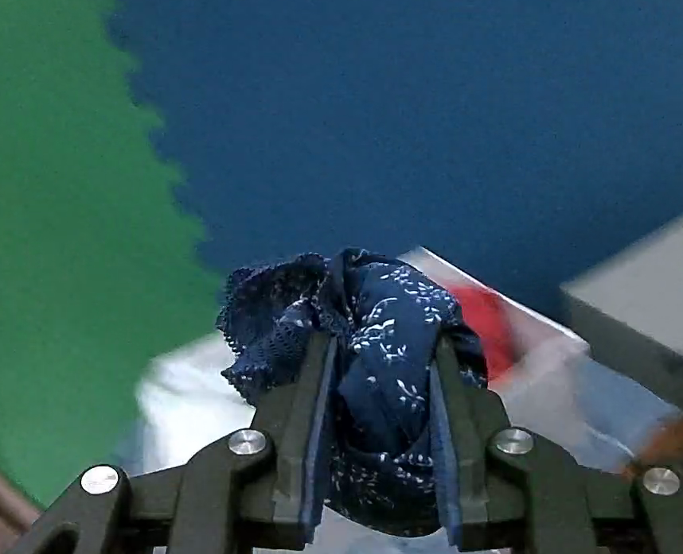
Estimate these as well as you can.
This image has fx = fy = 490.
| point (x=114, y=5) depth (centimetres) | 45 |
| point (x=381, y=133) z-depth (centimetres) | 60 |
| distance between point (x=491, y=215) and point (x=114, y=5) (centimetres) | 58 |
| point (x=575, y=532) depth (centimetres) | 6 |
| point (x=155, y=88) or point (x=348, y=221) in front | point (x=155, y=88) |
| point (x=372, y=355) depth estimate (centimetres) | 11 |
